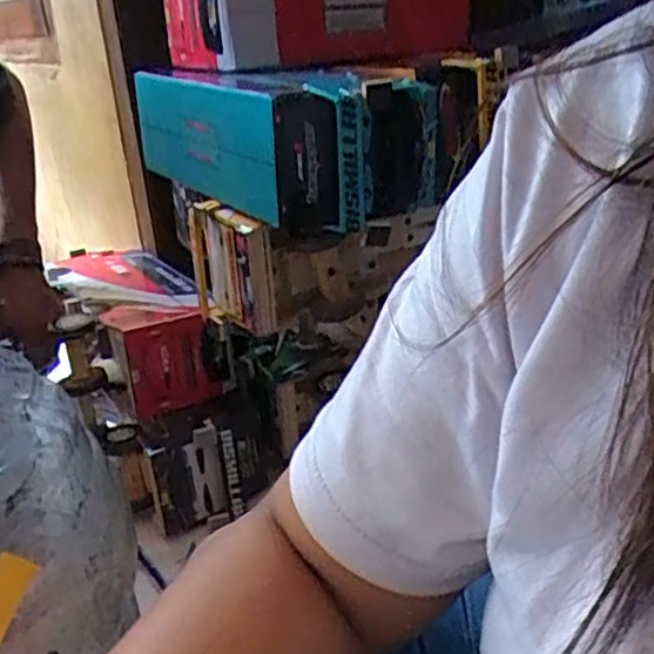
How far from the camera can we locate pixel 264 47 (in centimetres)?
86.1

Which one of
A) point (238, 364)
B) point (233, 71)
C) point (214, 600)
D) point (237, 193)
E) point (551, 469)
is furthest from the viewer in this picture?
point (238, 364)

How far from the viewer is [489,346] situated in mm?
252

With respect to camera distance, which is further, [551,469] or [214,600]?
[214,600]

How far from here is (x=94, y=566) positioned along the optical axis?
0.40m

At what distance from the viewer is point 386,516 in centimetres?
29.0

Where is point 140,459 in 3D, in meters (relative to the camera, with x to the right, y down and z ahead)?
(-0.203, 0.144, 0.842)

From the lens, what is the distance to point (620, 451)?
0.22 m

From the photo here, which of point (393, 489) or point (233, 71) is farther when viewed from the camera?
point (233, 71)

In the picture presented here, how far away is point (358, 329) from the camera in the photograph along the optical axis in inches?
36.34

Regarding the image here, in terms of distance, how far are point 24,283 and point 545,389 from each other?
2.769 ft

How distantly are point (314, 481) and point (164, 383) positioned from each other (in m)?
0.56

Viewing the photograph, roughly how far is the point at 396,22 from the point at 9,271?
1.777 feet

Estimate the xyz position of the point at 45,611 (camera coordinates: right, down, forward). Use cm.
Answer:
(-13.4, 13.5, 36.9)

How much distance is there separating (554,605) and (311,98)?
0.47m

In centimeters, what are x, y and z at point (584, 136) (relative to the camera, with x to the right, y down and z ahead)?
(7.7, -5.7, 23.0)

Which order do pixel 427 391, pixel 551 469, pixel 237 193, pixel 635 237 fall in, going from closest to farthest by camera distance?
pixel 635 237, pixel 551 469, pixel 427 391, pixel 237 193

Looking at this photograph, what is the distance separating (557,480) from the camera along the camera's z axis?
233 mm

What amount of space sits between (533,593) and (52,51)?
140.8 cm

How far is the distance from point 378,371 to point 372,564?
76 mm

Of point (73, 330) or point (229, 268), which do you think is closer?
point (229, 268)

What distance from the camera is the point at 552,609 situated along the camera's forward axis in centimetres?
24.1

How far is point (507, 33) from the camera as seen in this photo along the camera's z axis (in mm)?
1344
